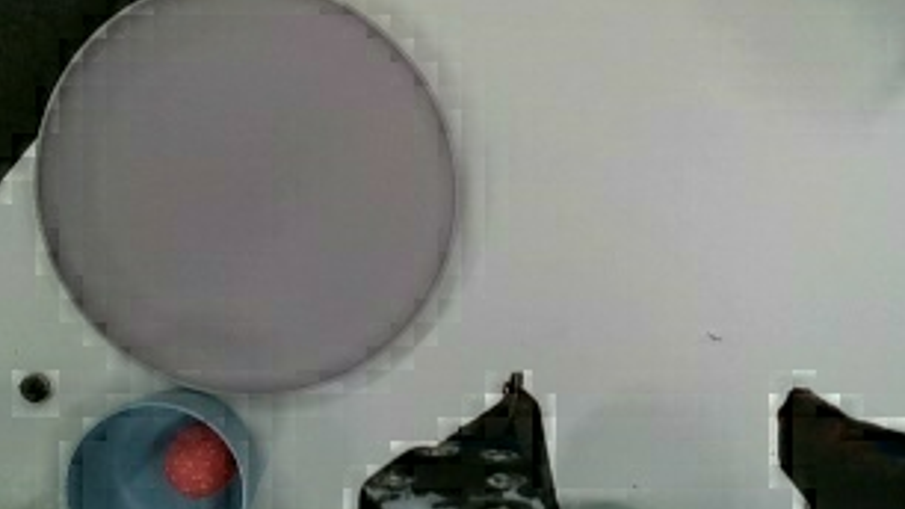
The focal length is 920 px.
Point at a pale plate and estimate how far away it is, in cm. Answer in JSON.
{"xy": [246, 179], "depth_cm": 50.0}
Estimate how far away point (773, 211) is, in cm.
51.5
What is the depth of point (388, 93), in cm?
50.3
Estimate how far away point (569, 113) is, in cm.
51.2
